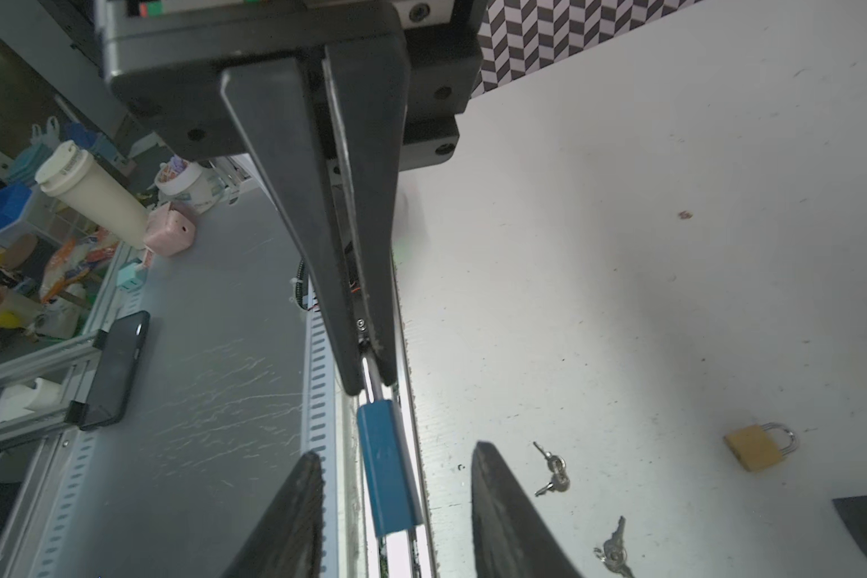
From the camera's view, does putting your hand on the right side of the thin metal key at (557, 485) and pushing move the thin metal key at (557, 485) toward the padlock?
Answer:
no
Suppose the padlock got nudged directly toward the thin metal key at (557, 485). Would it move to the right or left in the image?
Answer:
left
